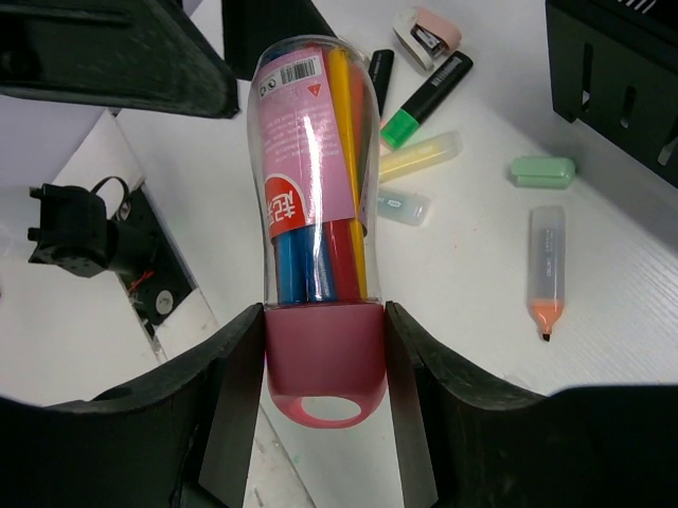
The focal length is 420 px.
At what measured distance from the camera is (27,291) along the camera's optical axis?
0.69m

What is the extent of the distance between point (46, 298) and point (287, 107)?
2.305 ft

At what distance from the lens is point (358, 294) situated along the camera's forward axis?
5.36 inches

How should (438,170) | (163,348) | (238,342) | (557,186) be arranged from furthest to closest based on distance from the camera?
(163,348)
(438,170)
(557,186)
(238,342)

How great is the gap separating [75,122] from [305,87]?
69.0cm

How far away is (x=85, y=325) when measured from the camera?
0.60 metres

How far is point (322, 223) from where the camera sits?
0.441 feet

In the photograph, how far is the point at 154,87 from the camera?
122mm

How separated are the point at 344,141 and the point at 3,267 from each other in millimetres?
867

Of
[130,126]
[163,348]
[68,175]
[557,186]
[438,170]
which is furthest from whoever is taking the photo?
[68,175]

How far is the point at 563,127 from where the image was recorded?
13.21 inches

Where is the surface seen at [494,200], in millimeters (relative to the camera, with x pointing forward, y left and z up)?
(352, -129, 48)

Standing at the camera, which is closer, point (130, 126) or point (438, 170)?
point (438, 170)

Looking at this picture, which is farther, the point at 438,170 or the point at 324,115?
the point at 438,170

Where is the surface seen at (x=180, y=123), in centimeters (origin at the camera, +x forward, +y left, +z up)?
(57.6, 22.2, 18.5)

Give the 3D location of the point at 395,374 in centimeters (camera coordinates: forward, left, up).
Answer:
(11.7, -1.5, -3.3)

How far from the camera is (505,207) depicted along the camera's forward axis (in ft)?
1.14

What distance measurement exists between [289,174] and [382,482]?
310mm

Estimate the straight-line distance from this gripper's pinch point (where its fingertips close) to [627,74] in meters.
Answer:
0.21

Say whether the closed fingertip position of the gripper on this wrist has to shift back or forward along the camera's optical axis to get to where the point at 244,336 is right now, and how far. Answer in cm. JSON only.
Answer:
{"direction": "back", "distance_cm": 3.9}

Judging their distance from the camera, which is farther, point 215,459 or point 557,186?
point 557,186

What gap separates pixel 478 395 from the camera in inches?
2.70

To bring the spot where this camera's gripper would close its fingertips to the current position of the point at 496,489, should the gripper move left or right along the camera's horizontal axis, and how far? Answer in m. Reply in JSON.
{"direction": "right", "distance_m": 0.025}

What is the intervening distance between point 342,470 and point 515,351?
0.604 feet

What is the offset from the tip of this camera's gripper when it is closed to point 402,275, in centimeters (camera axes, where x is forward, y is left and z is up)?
(23.0, -6.0, 0.3)

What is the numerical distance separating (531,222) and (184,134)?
45.4 cm

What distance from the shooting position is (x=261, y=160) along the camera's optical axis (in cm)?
14.5
